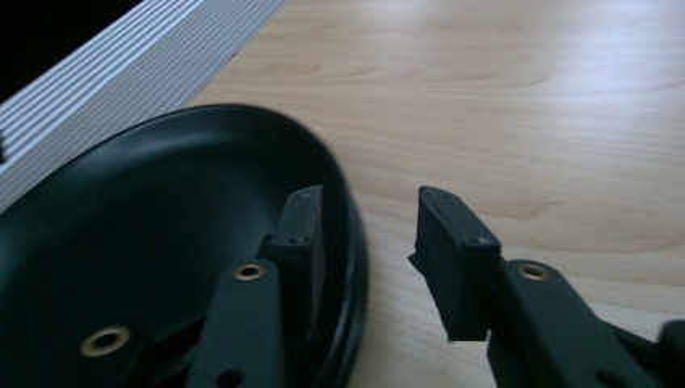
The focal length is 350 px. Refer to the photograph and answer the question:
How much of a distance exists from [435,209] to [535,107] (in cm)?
15.2

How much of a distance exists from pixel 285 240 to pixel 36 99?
0.518 metres

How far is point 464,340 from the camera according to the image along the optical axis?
0.080 meters

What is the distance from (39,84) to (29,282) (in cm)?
39.1

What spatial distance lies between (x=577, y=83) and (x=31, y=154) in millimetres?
462

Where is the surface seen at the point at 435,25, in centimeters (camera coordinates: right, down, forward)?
(7.6, -13.8, 28.6)

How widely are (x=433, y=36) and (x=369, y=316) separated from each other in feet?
0.734

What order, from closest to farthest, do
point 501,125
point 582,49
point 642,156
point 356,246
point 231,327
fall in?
point 231,327
point 356,246
point 642,156
point 501,125
point 582,49

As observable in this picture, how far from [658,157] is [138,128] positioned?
28.0cm

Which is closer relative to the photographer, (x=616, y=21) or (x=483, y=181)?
(x=483, y=181)

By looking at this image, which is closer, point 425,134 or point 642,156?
point 642,156

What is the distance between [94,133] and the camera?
13.00 inches

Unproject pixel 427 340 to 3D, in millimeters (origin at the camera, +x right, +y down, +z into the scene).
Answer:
(35, 60, 144)

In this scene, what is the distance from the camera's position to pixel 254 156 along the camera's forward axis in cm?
20.4

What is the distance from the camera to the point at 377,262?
0.171m

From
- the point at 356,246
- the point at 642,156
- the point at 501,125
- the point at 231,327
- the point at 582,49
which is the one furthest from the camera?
the point at 582,49

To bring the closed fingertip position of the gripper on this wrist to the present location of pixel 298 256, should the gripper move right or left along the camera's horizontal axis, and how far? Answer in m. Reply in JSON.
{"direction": "left", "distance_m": 0.018}

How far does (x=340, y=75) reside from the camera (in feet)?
0.914

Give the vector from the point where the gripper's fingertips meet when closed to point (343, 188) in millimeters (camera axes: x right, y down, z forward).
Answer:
(-8, -9, 27)

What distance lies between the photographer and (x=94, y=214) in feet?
0.692

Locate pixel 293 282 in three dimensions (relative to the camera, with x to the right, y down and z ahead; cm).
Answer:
(-1.0, 1.9, 7.4)

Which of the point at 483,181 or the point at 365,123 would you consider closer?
the point at 483,181

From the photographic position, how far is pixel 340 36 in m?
0.317

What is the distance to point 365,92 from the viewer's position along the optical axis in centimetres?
25.5

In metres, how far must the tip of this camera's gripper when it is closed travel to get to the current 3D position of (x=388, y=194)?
0.084

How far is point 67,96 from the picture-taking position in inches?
15.89

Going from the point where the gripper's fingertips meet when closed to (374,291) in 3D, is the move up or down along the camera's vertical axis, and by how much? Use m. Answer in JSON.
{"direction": "down", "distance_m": 0.039}
